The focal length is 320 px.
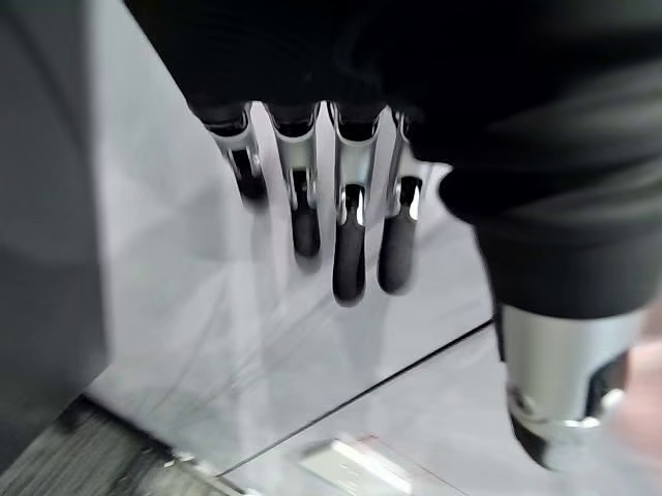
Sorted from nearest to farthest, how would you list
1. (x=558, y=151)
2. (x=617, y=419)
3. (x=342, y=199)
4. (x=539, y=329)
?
(x=558, y=151) < (x=539, y=329) < (x=342, y=199) < (x=617, y=419)

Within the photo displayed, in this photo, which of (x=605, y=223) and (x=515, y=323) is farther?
(x=515, y=323)

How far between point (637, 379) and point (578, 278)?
16.8cm

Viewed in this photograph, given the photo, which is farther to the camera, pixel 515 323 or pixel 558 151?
pixel 515 323

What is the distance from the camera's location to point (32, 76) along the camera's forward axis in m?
0.14

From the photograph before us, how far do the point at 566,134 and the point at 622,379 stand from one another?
6.3 cm

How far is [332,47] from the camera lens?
6.2 cm

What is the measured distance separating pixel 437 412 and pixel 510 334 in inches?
7.21

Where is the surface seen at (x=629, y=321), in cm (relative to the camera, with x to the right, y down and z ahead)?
(6.0, 1.1, 6.7)

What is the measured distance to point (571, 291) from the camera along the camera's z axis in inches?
2.51

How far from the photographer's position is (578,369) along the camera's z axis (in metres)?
0.07

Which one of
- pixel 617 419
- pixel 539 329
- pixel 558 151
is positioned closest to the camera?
pixel 558 151

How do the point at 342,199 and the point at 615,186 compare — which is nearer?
the point at 615,186

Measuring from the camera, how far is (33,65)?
135mm

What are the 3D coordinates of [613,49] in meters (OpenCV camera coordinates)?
(0.037, -0.029, 0.043)

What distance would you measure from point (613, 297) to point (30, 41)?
0.700 feet

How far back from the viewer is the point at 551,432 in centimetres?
8.5

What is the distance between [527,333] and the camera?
7.5 cm

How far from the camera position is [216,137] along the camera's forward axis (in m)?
0.11

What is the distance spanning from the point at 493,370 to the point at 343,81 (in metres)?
0.19

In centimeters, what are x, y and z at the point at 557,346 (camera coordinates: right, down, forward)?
(4.9, 1.8, 7.2)

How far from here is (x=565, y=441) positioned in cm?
8.5
